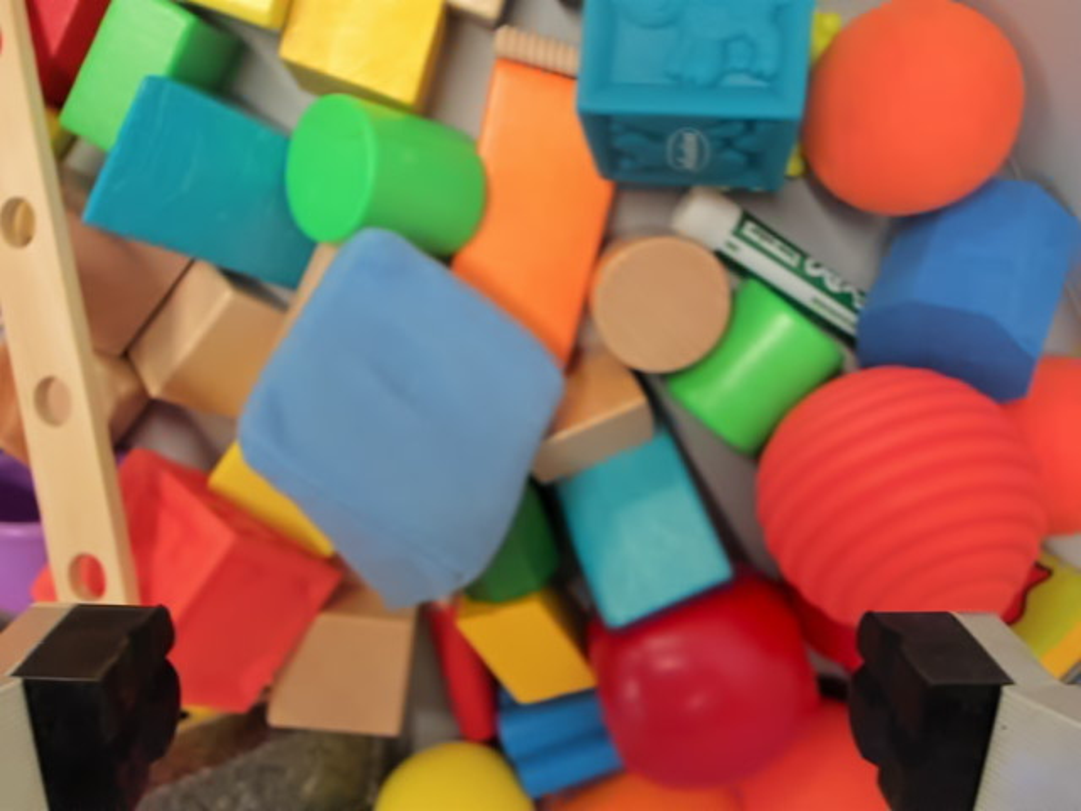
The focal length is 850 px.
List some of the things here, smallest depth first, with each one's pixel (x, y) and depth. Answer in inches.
- blue foam block: [671, 92]; 8.2 in
- blue foam block: [402, 411]; 8.6 in
- orange ball: [914, 105]; 8.9 in
- red ridged ball: [885, 489]; 9.1 in
- red wooden block: [63, 32]; 9.3 in
- teal wooden block: [135, 41]; 9.3 in
- green cylinder block: [353, 164]; 9.4 in
- blue foam block: [186, 173]; 9.6 in
- blue foam block: [970, 291]; 9.7 in
- yellow wooden block: [384, 51]; 9.9 in
- red wooden block: [239, 595]; 10.0 in
- orange wooden block: [603, 411]; 10.2 in
- green cylinder block: [769, 357]; 10.6 in
- yellow wooden block: [232, 477]; 10.6 in
- orange wooden block: [536, 245]; 10.9 in
- orange wooden block: [213, 335]; 11.0 in
- blue foam block: [646, 543]; 11.1 in
- yellow wooden block: [532, 644]; 11.7 in
- blue foam block: [561, 744]; 12.3 in

